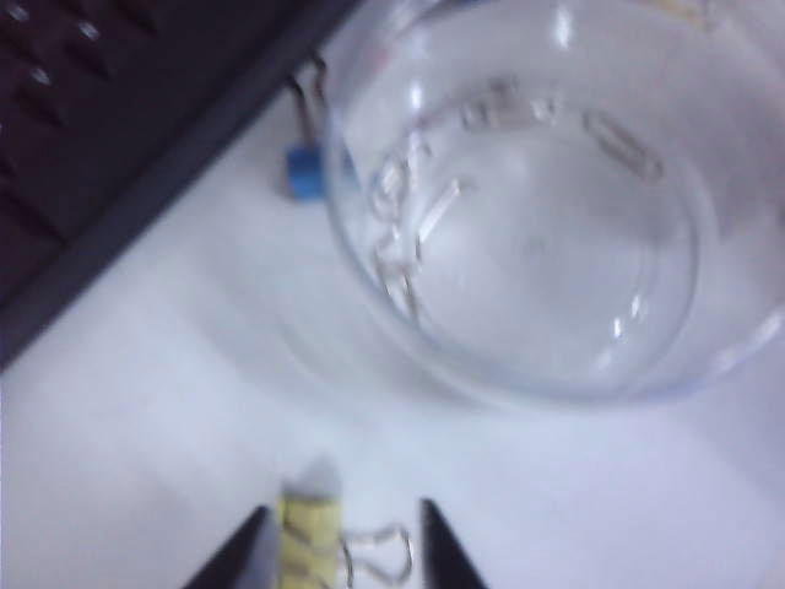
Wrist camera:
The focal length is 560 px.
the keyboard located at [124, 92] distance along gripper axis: 103 millimeters
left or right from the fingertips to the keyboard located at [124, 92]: left
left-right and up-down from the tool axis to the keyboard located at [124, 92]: left: 72 millimeters and up: 52 millimeters
